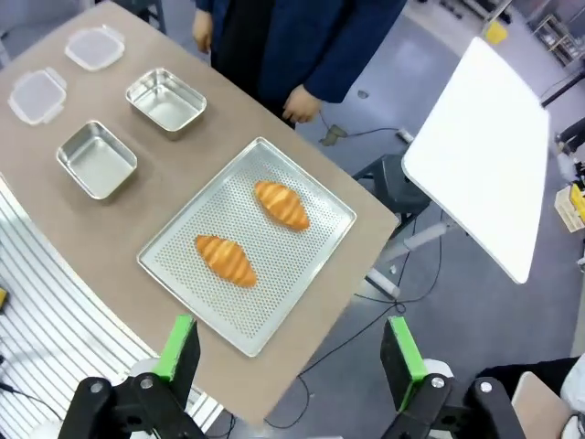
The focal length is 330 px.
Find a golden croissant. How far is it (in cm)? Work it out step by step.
Location: (224, 256)
Edge pixels: (203, 235), (254, 286)
Span in the image = sqrt((254 - 203)^2 + (286 - 235)^2) = 72 px
Physical span: about 14.4 cm
Depth = focal length * physical span / span in the image = 330 * 14.4 / 72 = 66.0 cm
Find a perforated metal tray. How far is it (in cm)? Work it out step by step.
Location: (285, 256)
Edge pixels: (194, 196), (305, 288)
Span in the image = sqrt((305 - 194)^2 + (288 - 196)^2) = 144 px
Physical span: about 30.9 cm
Depth = focal length * physical span / span in the image = 330 * 30.9 / 144 = 70.8 cm
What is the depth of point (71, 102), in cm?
67.5
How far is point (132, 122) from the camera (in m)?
0.706
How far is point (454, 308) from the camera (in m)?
1.836
